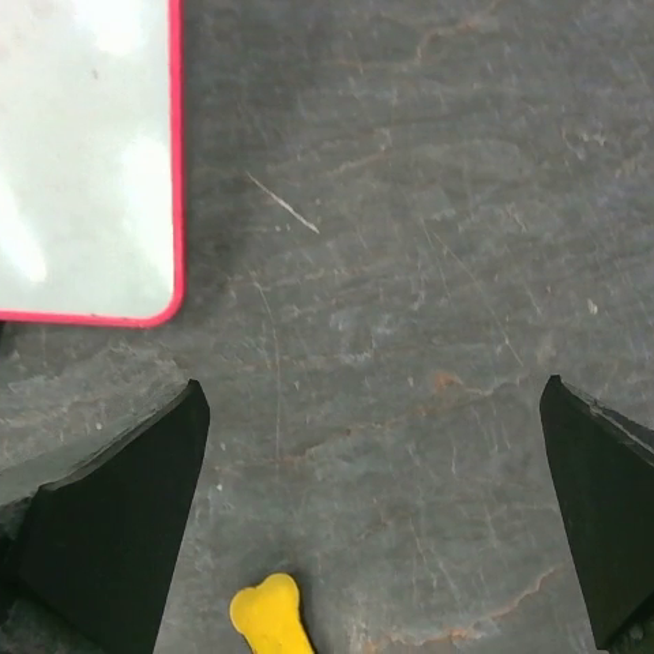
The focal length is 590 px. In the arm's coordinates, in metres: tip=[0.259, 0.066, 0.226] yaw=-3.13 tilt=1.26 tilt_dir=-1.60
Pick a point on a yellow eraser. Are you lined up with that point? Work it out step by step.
Yellow eraser: pixel (265, 605)
Spot straight below the gripper: (334, 489)
Gap right in the image: about -0.036 m
Gap up in the image: about -0.062 m
Image right, in the arm's axes = (cos(yaw), sin(yaw)) = (cos(-3.13), sin(-3.13)) = (-1.000, -0.012)
Image up, in the arm's axes = (-sin(yaw), cos(yaw)) = (0.012, -1.000)
Move = gap right * image right + gap up * image up = -0.036 * (-1.000, -0.012) + (-0.062) * (0.012, -1.000) = (0.035, 0.062) m
New position = tip + move = (0.259, 0.066) + (0.035, 0.062) = (0.294, 0.128) m
Length of the move = sqrt(0.035^2 + 0.062^2) = 0.071 m
Lined up (within 0.02 m)? 0.071 >= 0.02, so no
